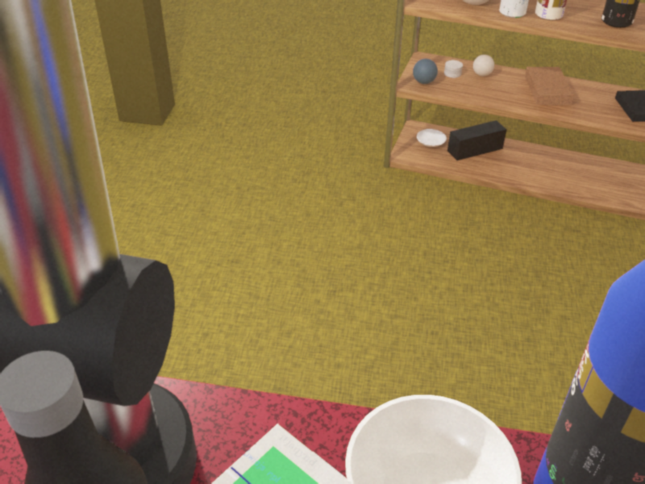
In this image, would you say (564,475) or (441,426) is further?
(441,426)

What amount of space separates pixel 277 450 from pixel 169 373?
1118 mm

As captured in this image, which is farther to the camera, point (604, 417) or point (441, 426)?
point (441, 426)

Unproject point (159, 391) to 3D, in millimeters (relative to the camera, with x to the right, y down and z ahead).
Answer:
(-118, 108, 519)

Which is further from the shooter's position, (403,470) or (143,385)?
(403,470)

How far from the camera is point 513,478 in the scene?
1.556 feet

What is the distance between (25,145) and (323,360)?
127.7 cm

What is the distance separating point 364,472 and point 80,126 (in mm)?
305

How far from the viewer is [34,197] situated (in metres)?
0.32

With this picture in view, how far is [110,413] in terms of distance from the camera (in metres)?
0.42

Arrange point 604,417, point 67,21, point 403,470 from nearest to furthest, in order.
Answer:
1. point 67,21
2. point 604,417
3. point 403,470

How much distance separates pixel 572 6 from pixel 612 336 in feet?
5.27

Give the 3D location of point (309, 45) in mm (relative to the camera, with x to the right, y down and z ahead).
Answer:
(-49, -722, 2637)

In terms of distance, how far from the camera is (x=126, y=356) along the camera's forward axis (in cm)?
37.9

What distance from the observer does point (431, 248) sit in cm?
181.3

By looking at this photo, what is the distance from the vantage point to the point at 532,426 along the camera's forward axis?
142.4 cm

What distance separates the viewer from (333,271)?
174.7 cm

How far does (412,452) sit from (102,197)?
0.973 ft

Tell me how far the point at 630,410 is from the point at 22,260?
1.043ft

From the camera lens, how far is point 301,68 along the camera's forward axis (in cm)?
250.8

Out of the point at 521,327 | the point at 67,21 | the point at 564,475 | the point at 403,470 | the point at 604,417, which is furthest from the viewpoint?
the point at 521,327

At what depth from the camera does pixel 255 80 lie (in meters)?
2.44

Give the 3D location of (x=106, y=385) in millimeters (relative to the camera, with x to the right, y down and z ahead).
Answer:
(-111, 74, 370)
